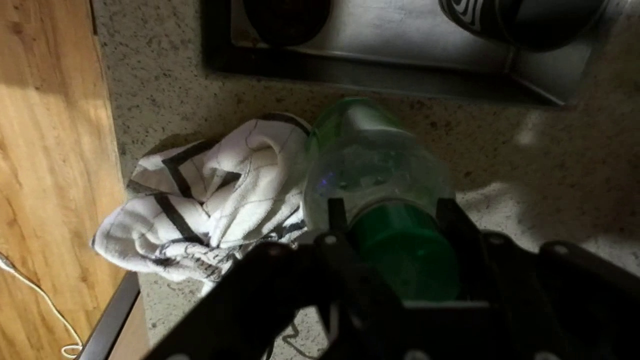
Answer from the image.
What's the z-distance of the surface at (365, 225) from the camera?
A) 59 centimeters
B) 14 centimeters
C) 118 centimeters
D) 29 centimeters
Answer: B) 14 centimeters
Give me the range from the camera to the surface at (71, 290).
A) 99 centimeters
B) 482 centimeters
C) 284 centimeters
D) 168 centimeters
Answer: D) 168 centimeters
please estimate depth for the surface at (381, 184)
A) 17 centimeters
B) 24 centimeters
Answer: A) 17 centimeters
